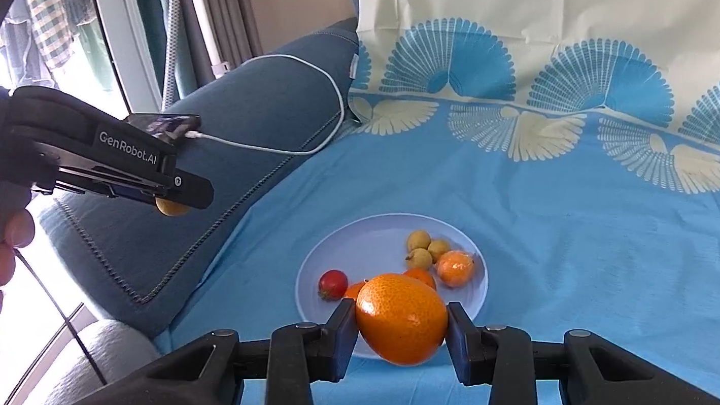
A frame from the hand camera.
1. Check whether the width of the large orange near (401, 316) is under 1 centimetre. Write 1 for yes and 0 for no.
0
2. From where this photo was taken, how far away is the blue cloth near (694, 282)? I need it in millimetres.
I'd estimate 335 millimetres.
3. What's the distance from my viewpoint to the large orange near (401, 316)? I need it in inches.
Roughly 4.6 inches.
